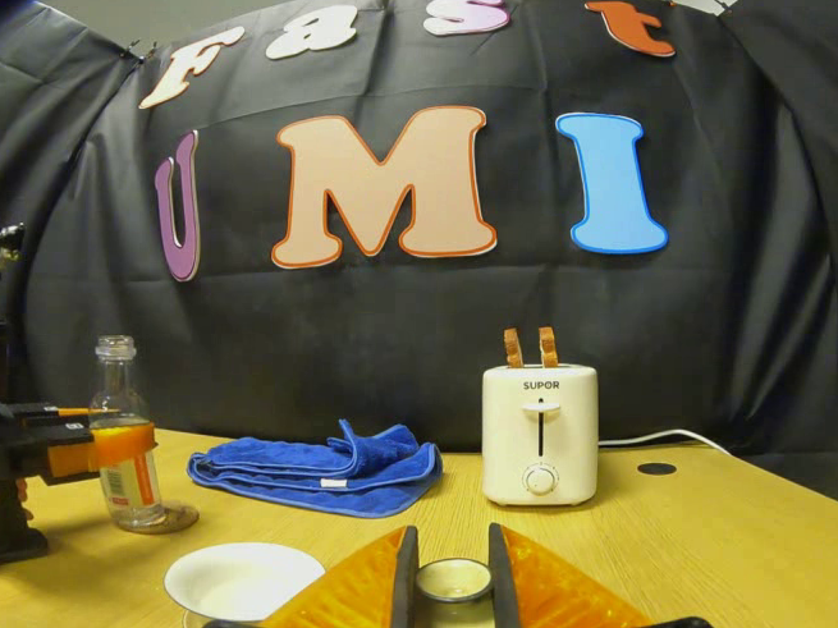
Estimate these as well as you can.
Query: Could you tell me whether the white toaster would fit into a gap 6.2 cm wide? Return a boolean.
Result: false
Query: If you measured from the camera, would the blue cloth or the white toaster be closer?
Result: the white toaster
